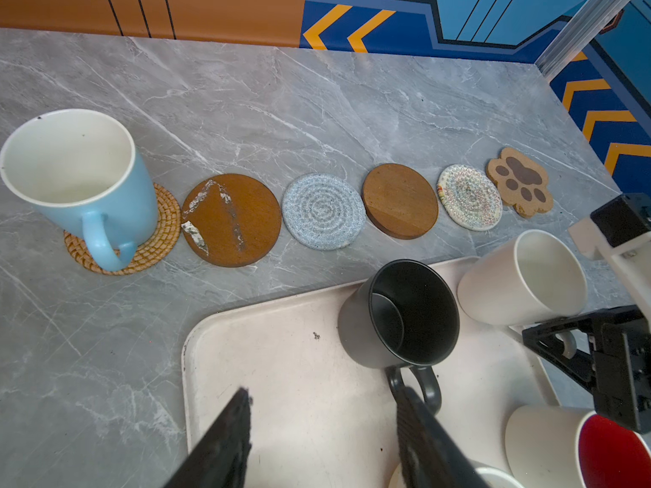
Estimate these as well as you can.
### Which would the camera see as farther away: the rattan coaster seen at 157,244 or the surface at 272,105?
surface at 272,105

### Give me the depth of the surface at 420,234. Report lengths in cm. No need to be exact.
37

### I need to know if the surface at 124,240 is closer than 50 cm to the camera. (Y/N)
Y.

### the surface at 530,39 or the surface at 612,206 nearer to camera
surface at 612,206

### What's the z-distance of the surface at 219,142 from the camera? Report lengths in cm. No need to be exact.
37

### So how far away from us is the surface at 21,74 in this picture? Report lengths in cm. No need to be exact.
35

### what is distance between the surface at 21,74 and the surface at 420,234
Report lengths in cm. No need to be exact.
53

